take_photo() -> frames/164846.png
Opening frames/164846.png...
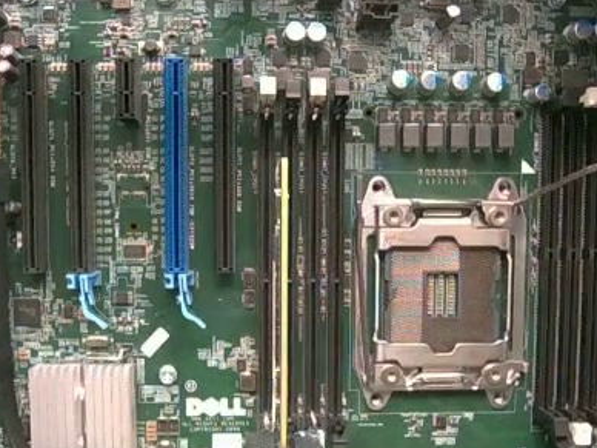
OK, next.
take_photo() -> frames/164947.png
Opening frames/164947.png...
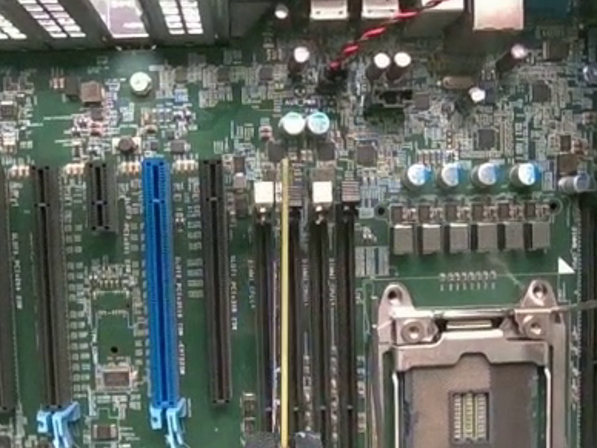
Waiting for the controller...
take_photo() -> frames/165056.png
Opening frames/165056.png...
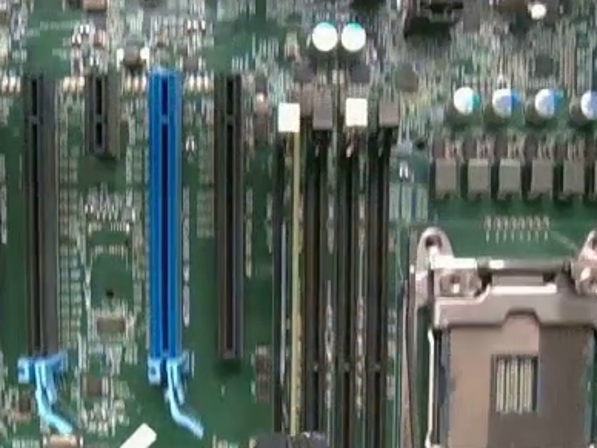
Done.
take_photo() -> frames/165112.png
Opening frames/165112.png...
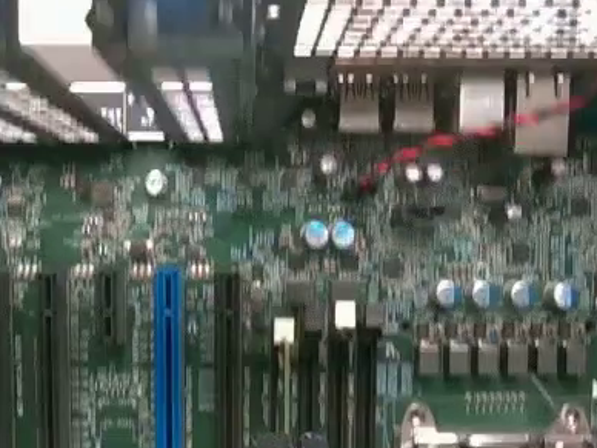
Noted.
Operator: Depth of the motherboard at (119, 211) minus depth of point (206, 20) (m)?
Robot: 0.105 m.
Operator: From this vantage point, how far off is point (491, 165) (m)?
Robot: 0.220 m.
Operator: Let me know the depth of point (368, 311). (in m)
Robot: 0.199 m.
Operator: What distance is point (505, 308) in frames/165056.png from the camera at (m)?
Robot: 0.202 m.
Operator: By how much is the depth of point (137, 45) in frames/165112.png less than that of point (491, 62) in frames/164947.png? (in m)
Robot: 0.130 m.
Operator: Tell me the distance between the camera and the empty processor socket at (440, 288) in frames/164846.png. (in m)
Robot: 0.272 m.
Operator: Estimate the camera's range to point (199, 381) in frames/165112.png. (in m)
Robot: 0.211 m.
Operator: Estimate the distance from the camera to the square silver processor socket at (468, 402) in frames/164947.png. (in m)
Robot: 0.233 m.
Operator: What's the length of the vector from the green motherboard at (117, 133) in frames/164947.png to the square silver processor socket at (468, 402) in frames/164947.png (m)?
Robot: 0.168 m.
